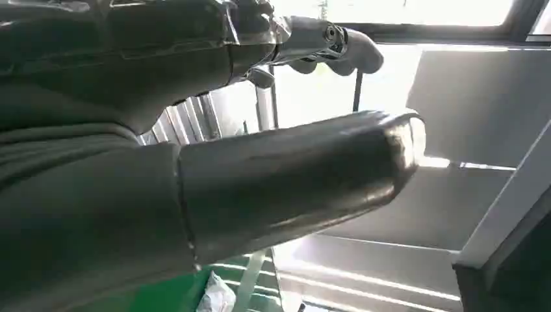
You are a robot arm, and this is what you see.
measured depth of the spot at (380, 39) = 257 centimetres
